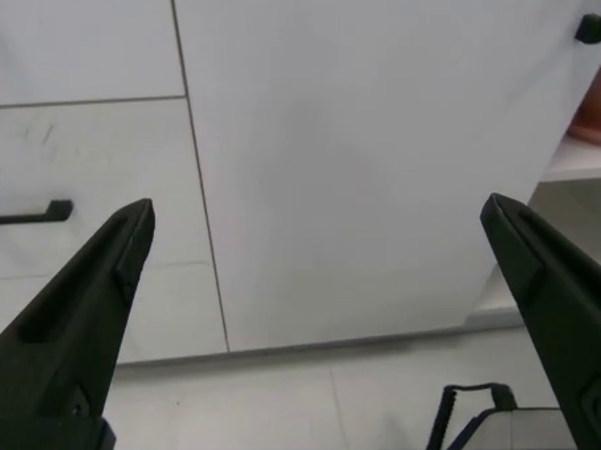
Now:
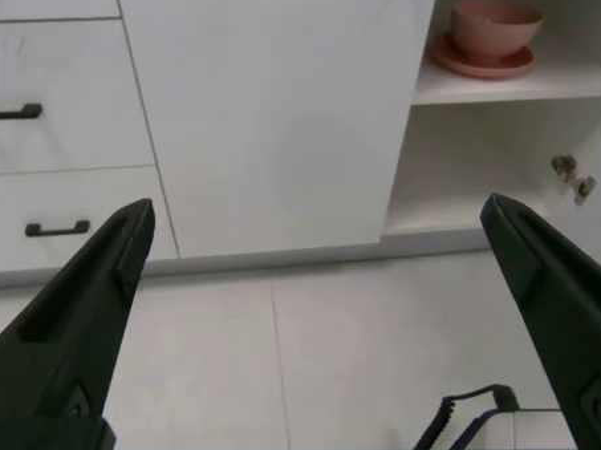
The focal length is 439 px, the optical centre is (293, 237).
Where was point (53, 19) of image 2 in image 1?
[95, 101]
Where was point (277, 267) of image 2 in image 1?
[337, 347]
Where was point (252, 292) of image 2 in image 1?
[311, 382]
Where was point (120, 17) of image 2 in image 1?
[183, 96]
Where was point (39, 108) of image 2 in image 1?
[68, 206]
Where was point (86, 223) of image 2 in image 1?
hidden
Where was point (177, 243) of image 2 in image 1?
[226, 334]
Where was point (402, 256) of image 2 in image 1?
[479, 331]
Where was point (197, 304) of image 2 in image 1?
[247, 399]
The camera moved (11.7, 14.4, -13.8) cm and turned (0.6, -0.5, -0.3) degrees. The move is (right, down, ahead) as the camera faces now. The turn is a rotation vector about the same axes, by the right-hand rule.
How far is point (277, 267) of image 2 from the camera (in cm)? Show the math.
Match in image 1: (337, 347)
Lens distortion: small
Without the rotation = (337, 347) rotated by (-0.6, 0.5, 0.3) degrees = (340, 352)
Parallax in y = 352 - 267 = 85 px
Pixels from centre = 352 - 237 = 115 px
Depth = (focal length × move down - pixels from centre × move ahead) / parallax = (439 × 14.4 - 115 × (-13.8)) / 85 = (6321.6 - (-1587)) / 85 = 7908.6 / 85 = 93.0 cm
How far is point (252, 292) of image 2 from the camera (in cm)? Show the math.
Match in image 1: (311, 382)
Lens distortion: small
Without the rotation = (311, 382) rotated by (-0.6, 0.5, 0.3) degrees = (314, 387)
Parallax in y = 387 - 292 = 95 px
Pixels from centre = 387 - 237 = 150 px
Depth = (focal length × move down - pixels from centre × move ahead) / parallax = (439 × 14.4 - 150 × (-13.8)) / 95 = (6321.6 - (-2070)) / 95 = 8391.6 / 95 = 88.3 cm
